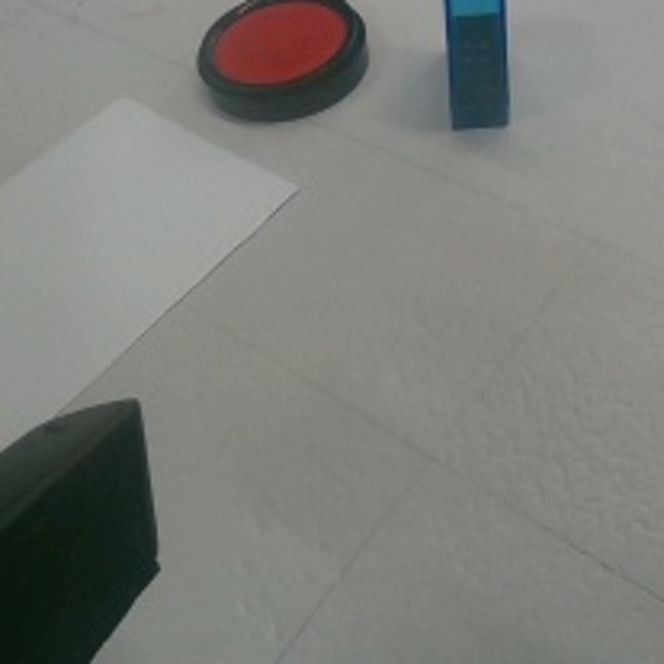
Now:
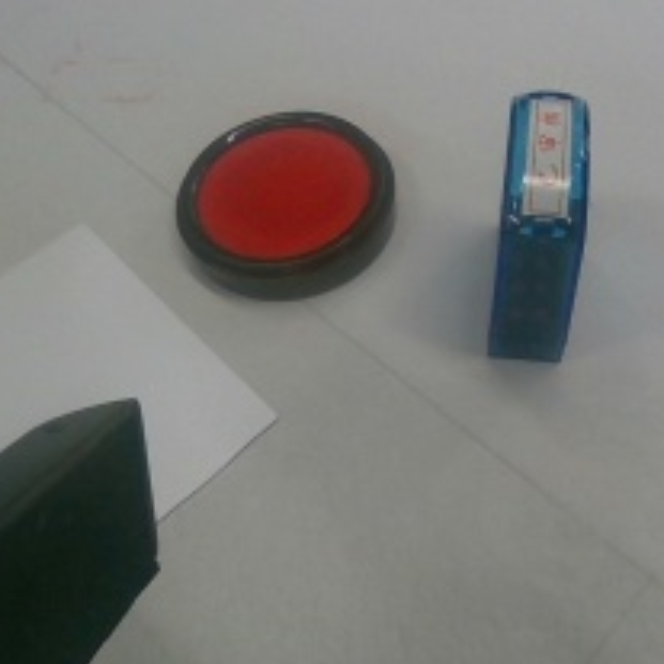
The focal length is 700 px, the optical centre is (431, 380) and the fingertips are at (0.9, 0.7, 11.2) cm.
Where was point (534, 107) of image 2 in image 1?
out of view
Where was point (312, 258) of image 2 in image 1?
[308, 78]
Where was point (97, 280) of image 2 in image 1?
[141, 129]
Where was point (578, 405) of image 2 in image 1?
[526, 148]
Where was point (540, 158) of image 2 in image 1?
out of view
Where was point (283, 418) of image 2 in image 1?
[302, 189]
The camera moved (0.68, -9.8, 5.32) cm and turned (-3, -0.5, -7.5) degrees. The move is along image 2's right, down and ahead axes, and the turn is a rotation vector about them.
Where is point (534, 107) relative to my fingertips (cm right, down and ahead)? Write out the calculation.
In image 1: out of view, so can't triangulate
Estimated depth ≈ 17.3 cm
Right of the camera = (x − centre x) × depth / focal length = (534 − 431) × 17.3 / 700 = 2.5 cm
Down from the camera = (y − centre y) × depth / focal length = (107 − 380) × 17.3 / 700 = -6.7 cm
Offset = (right, down, depth) − fingertips = (2.5, -6.7, 17.3) − (0.9, 0.7, 11.2) = (1.6, -7.4, 6.1) cm
Would the fingertips close on that exact spot? no
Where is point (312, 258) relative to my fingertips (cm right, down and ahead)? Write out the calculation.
In image 1: (308, 78)
Lens distortion: small
Corrected for the turn = (308, 78) rotated by (3, 0.5, 7.5) degrees = (355, 20)
Disparity in y = 20 − 258 = -238 px
Pixels from centre = 20 − 380 = -360 px
Depth = (focal length × move down − pixels from centre × move ahead) / disparity = (700 × (-9.8) − (-360) × 5.32) / (-238) = (-6860 − (-1915.2)) / (-238) = -4944.8 / (-238) = 20.8 cm
Right of the camera = (x − centre x) × depth / focal length = (312 − 431) × 20.8 / 700 = -3.5 cm
Down from the camera = (y − centre y) × depth / focal length = (258 − 380) × 20.8 / 700 = -3.6 cm
Offset = (right, down, depth) − fingertips = (-3.5, -3.6, 20.8) − (0.9, 0.7, 11.2) = (-4.4, -4.3, 9.6) cm
Would the fingertips close on that exact spot? no
